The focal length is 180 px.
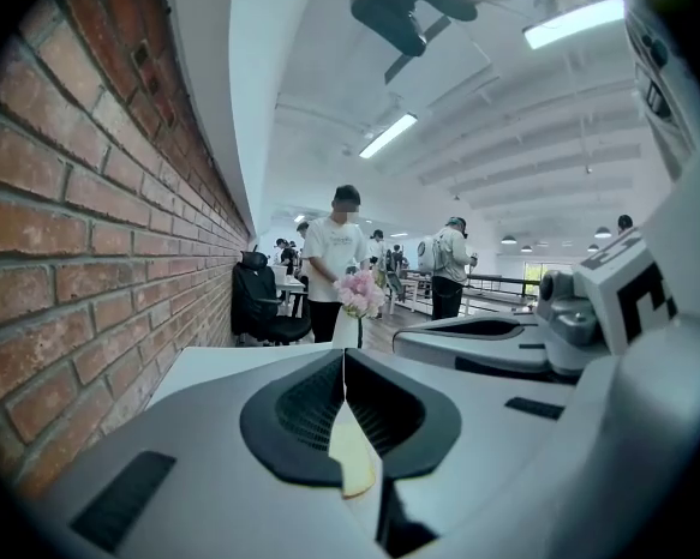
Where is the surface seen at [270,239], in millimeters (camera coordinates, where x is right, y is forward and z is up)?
(-1608, 3410, 806)

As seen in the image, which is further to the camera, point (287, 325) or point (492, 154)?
point (492, 154)

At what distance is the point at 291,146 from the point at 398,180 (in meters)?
2.427

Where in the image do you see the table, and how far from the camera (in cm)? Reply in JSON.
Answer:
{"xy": [292, 283], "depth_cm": 202.5}

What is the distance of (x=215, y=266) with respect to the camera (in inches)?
33.15

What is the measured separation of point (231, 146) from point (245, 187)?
1.214 feet

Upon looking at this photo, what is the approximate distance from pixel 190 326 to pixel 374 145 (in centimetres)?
289.1

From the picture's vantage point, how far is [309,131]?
7.037 ft

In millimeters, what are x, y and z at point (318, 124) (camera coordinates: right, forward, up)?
(-427, 1988, 2167)

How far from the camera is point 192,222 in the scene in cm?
48.3

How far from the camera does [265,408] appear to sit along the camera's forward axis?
5.2 centimetres

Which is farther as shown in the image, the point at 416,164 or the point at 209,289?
the point at 416,164

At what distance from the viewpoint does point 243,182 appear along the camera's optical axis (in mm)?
701

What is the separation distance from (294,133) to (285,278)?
87.16 inches

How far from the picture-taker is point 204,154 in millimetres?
440

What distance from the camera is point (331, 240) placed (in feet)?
3.893

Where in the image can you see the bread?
(352,460)

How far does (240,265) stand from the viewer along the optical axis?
1.446 meters

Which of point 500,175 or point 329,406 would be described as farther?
point 500,175
